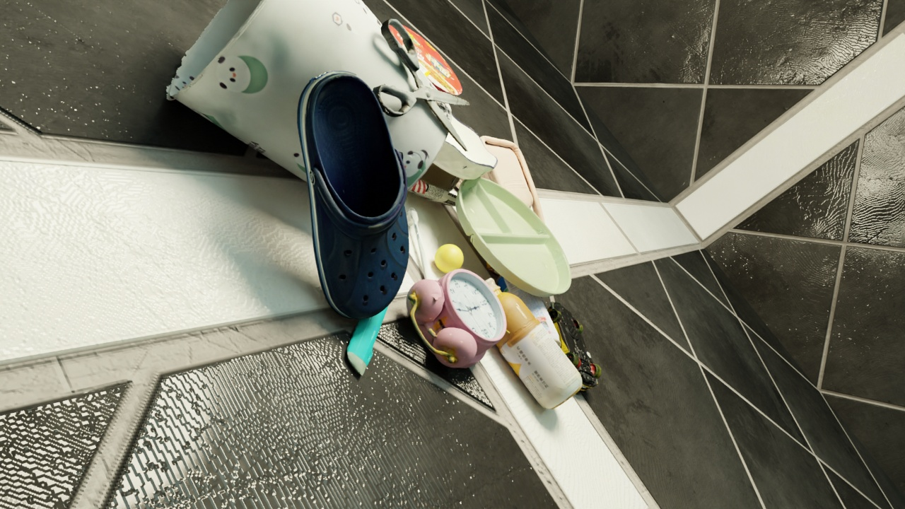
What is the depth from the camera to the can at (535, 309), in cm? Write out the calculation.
Edges: (497, 280), (561, 342)
True span across the view ≈ 13.1 cm
Apparent span = sqrt((561 - 497)^2 + (342 - 280)^2) = 89 px
Focal length ≈ 650 px
Distance = focal length * true span / apparent span = 650 * 13.1 / 89 = 95.7 cm
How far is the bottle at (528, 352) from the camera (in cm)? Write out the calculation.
Edges: (486, 280), (574, 395)
True span across the view ≈ 19.5 cm
Apparent span = sqrt((574 - 486)^2 + (395 - 280)^2) = 145 px
Distance = focal length * true span / apparent span = 650 * 19.5 / 145 = 87.4 cm
